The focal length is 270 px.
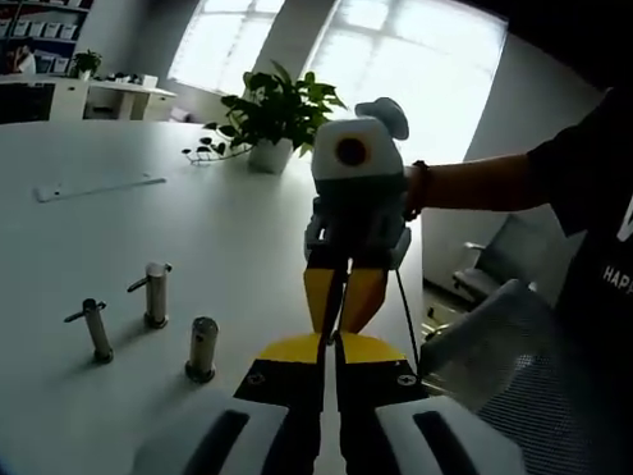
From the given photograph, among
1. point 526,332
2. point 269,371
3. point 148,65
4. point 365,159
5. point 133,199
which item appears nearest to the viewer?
point 269,371

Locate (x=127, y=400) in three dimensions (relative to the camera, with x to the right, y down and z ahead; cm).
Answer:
(-14.7, 13.1, 14.4)

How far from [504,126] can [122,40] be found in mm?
5980

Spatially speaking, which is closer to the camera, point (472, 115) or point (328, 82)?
point (472, 115)

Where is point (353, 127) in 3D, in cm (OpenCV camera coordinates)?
(2.8, -8.4, 19.4)

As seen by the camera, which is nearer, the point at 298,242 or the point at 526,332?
the point at 526,332

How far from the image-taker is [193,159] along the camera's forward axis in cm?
70.1

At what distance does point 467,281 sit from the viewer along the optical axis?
1.550m

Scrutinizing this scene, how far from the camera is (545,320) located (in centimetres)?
23.6

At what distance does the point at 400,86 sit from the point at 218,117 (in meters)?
2.218

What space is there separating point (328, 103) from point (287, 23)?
8.091 feet

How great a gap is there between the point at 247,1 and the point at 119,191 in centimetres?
378.1

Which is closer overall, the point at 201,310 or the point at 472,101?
the point at 201,310

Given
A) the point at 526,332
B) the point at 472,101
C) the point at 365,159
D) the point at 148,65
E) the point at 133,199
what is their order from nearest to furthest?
the point at 365,159 → the point at 526,332 → the point at 133,199 → the point at 472,101 → the point at 148,65

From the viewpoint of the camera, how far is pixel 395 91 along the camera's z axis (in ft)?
7.265

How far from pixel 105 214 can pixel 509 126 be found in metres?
2.753

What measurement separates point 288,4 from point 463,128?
238.3 cm

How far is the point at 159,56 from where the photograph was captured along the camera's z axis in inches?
125.98

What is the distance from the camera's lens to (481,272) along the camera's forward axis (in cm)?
178.2

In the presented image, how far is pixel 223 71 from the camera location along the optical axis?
2.878 m

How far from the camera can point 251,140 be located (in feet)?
2.463

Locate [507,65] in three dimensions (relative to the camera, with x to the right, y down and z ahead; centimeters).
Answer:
(180.3, -157.2, 168.7)

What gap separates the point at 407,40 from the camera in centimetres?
202.7
